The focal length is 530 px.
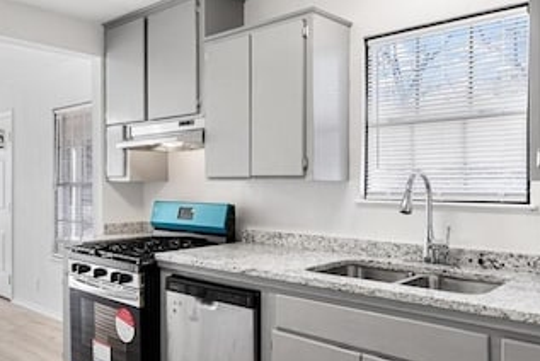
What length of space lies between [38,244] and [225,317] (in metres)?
3.89

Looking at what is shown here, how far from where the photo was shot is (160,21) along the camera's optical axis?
3.55 meters

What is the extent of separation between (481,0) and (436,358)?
162 cm

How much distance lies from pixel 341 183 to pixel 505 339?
145cm

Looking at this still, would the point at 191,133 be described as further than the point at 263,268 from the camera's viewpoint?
Yes

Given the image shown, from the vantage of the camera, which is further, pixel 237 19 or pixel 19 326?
pixel 19 326

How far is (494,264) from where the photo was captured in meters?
2.31

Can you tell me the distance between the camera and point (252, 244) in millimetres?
3309

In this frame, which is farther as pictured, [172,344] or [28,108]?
[28,108]

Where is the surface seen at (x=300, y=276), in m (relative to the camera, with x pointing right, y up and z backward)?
(0.13, -0.40, -2.16)

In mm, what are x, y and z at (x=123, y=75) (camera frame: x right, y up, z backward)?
(-1038, 742, -3832)

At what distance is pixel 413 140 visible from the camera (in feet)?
8.82

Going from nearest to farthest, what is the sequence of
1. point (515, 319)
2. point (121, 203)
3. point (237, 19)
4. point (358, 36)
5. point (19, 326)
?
1. point (515, 319)
2. point (358, 36)
3. point (237, 19)
4. point (121, 203)
5. point (19, 326)

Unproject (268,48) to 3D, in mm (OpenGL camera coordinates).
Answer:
(-6, 699, -2844)

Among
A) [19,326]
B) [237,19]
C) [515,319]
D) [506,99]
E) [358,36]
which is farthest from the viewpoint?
[19,326]

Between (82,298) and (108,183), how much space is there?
3.46 ft

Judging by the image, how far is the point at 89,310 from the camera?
318cm

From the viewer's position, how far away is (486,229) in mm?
2376

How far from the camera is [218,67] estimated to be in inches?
123

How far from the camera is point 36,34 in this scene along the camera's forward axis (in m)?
3.64

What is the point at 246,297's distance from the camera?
7.83 feet

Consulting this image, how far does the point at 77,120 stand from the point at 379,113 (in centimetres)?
348

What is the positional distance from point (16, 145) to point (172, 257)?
4.18m
